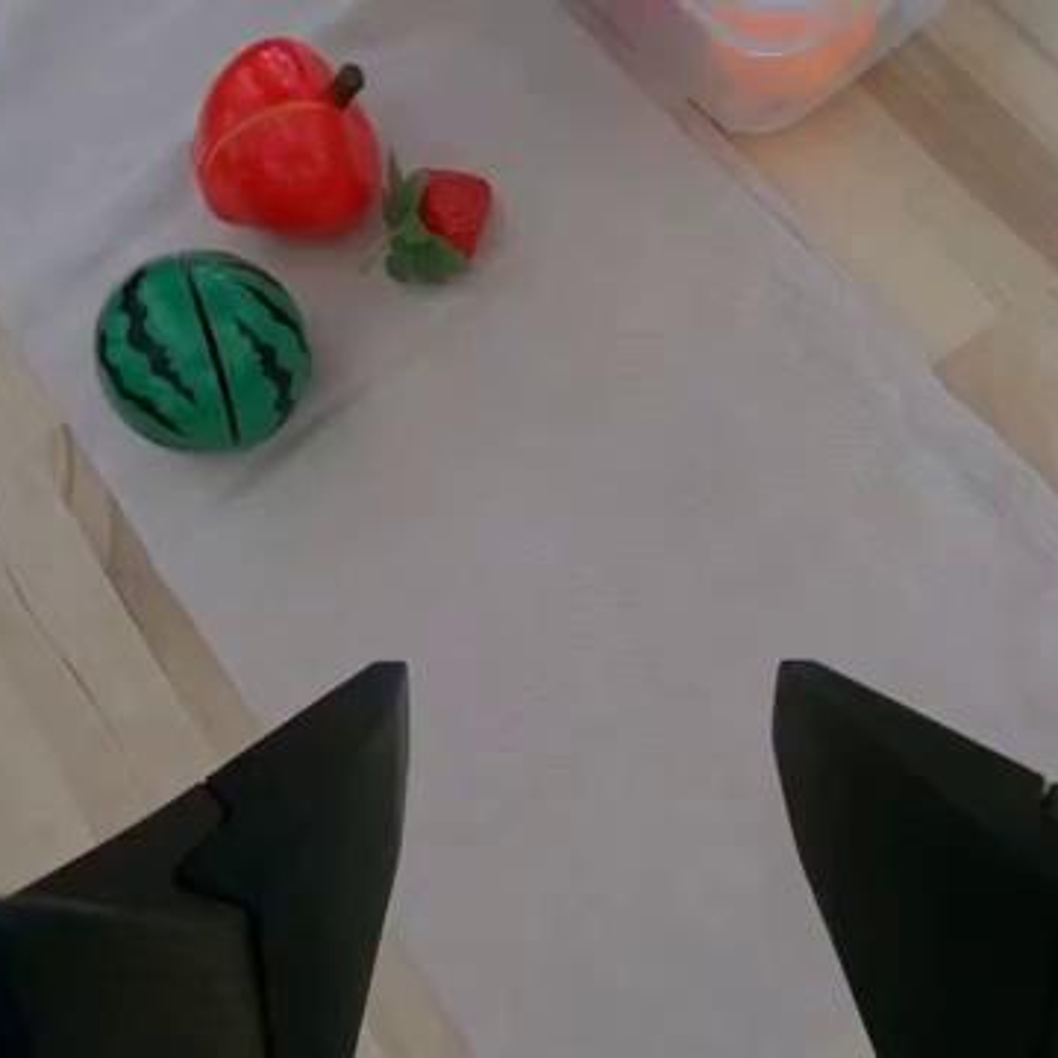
In this photo, which edge of the small strawberry at (436, 204) faces toward the toy watermelon at (201, 339): left or right?
(A) right
(B) left
B
When pixel columns are numbered from the left, which object has the smaller column index, the small strawberry at (436, 204) or the toy watermelon at (201, 339)?
(A) the toy watermelon
(B) the small strawberry
A
